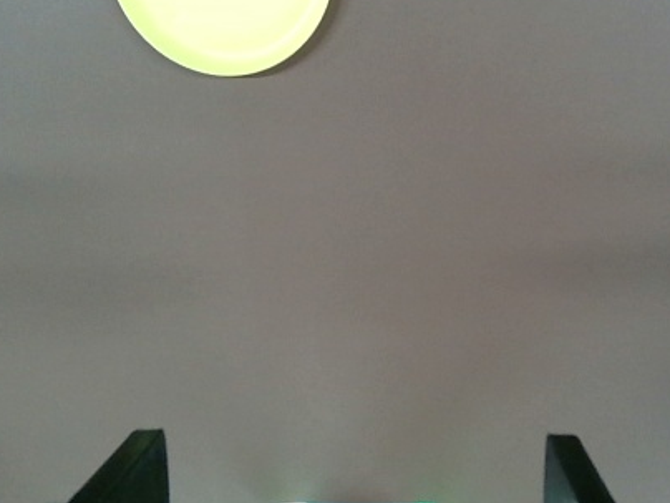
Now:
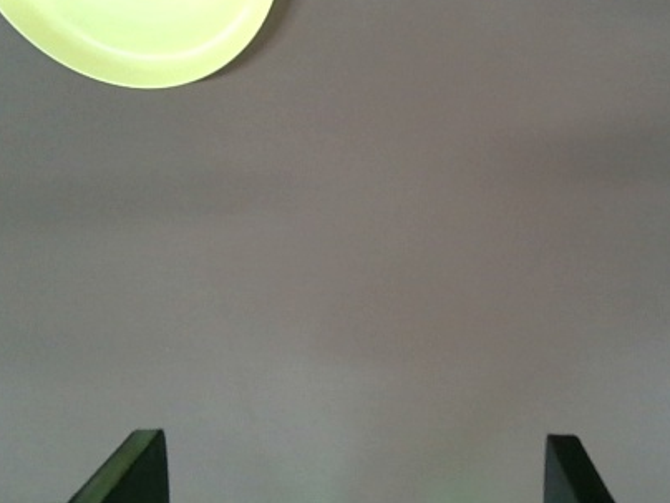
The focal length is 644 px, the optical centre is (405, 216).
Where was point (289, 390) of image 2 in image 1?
[299, 350]
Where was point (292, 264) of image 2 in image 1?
[313, 229]
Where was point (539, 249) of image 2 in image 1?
[509, 223]
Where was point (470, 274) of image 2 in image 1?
[454, 243]
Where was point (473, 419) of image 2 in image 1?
[453, 382]
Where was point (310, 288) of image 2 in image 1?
[326, 251]
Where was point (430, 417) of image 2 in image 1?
[416, 380]
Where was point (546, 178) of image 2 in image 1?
[513, 162]
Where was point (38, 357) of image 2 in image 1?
[88, 311]
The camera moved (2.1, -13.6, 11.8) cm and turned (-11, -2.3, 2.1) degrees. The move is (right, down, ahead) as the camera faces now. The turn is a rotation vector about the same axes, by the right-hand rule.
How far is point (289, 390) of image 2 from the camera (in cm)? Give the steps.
Match in image 1: (299, 350)
Lens distortion: small
Corrected for the turn = (299, 350) rotated by (11, 2.3, -2.1) degrees = (330, 227)
Disparity in y = 227 - 390 = -163 px
Pixels from centre = 227 - 216 = 11 px
Depth = (focal length × move down - pixels from centre × move ahead) / disparity = (644 × (-13.6) - 11 × 11.8) / (-163) = (-8758.4 - 129.8) / (-163) = -8888.2 / (-163) = 54.5 cm
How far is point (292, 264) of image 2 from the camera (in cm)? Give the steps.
Match in image 1: (313, 229)
Lens distortion: small
Corrected for the turn = (313, 229) rotated by (11, 2.3, -2.1) degrees = (336, 107)
Disparity in y = 107 - 264 = -157 px
Pixels from centre = 107 - 216 = -109 px
Depth = (focal length × move down - pixels from centre × move ahead) / disparity = (644 × (-13.6) - (-109) × 11.8) / (-157) = (-8758.4 - (-1286.2)) / (-157) = -7472.2 / (-157) = 47.6 cm
